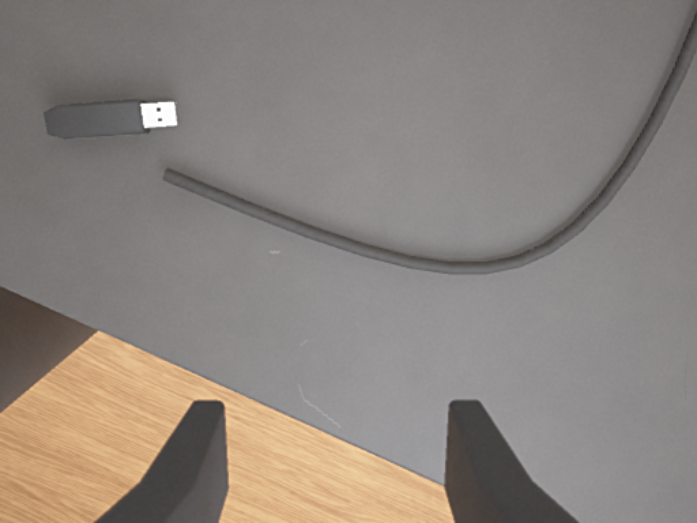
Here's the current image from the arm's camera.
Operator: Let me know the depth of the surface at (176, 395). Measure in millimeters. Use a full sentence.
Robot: The estimated depth of the surface at (176, 395) from the camera is 1189 millimeters.
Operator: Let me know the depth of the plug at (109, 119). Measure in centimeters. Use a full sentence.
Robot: In this image, the depth of the plug at (109, 119) is roughly 20 centimeters.
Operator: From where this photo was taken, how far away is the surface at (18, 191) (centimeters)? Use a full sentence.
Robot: The distance between the lens and the surface at (18, 191) is 22 centimeters.
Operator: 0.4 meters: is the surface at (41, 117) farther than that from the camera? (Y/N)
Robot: N
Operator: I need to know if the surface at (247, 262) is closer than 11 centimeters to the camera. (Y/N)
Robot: N
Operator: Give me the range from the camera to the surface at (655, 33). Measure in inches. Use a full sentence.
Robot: The surface at (655, 33) lies at roughly 8 inches from the camera.
